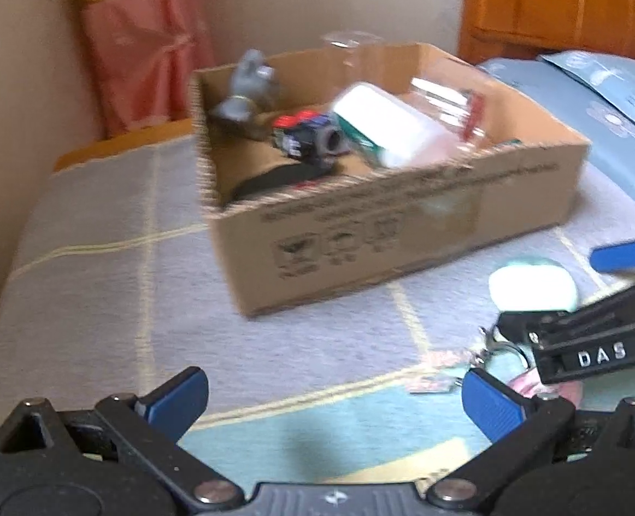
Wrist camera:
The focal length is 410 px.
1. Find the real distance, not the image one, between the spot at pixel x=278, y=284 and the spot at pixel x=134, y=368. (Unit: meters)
0.096 meters.
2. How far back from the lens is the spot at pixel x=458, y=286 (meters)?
0.243 meters.
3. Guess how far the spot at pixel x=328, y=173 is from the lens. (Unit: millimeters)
293 millimeters.
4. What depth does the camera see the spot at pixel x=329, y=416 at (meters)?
0.187 meters.
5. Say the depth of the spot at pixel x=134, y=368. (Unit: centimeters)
20.7 centimeters.
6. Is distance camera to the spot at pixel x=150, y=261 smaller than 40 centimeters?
Yep.
